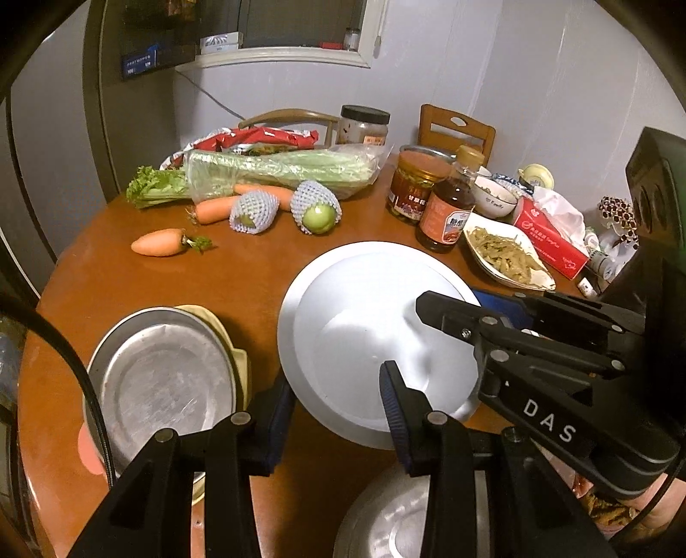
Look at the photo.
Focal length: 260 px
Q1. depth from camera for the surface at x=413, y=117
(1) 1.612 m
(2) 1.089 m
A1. (2)

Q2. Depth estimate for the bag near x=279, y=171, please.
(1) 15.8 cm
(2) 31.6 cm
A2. (2)

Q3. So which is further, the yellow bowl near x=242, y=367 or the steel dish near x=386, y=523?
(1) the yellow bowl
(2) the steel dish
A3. (1)

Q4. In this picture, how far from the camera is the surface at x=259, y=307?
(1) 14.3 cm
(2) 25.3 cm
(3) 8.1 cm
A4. (2)

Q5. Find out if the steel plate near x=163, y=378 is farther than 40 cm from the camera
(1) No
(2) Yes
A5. (1)

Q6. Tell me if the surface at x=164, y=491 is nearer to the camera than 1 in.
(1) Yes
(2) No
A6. (2)

